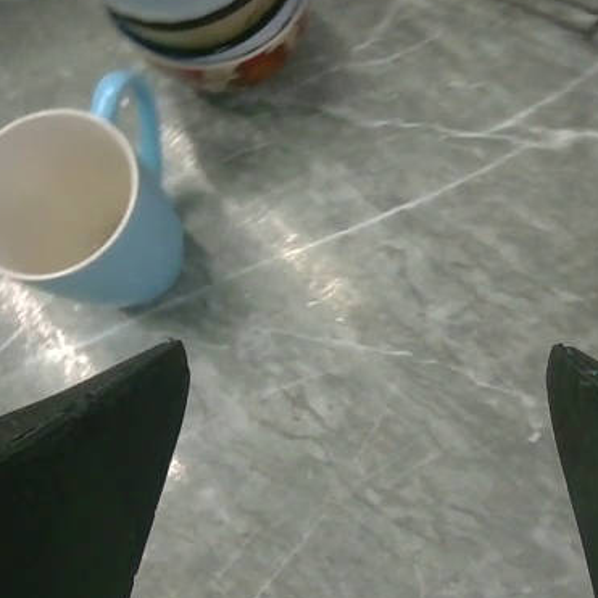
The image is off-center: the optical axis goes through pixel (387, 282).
**where's the mug relative to the fingertips? xyz in cm, axes x right, y up, z backward**
(-16.7, 5.6, -19.4)

